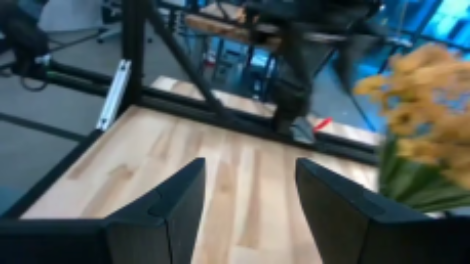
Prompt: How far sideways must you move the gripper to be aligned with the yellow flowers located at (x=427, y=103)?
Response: 154 millimeters to the right

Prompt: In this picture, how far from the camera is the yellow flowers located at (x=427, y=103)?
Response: about 200 millimeters

